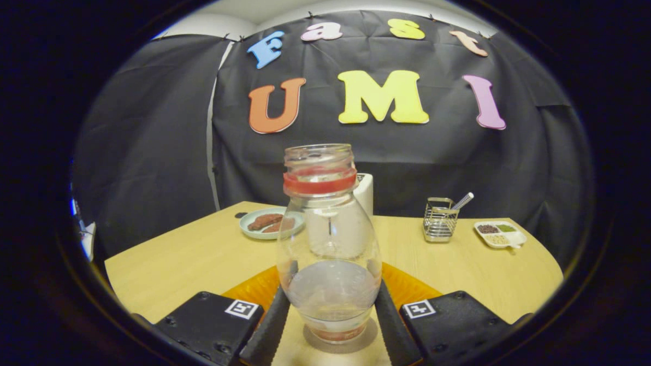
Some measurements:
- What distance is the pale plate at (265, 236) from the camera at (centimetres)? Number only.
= 40.2
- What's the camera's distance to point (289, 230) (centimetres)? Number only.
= 8.9
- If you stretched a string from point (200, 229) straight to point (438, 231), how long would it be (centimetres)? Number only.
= 70.9
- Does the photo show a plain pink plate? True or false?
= False
